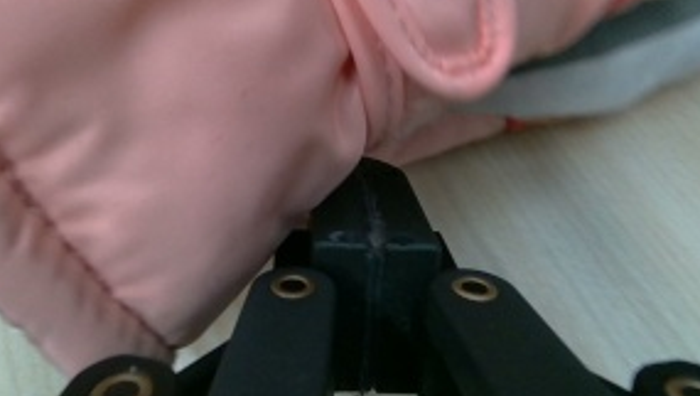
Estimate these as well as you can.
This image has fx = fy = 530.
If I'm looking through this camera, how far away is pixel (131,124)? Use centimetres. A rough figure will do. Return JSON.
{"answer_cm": 7}
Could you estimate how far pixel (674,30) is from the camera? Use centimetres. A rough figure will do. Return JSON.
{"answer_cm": 13}
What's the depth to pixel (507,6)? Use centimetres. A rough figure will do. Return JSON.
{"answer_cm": 8}
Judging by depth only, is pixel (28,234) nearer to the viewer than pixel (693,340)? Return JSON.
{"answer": true}
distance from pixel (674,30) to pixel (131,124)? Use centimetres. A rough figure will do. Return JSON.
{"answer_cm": 13}
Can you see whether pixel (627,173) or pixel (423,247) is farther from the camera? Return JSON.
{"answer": "pixel (627,173)"}
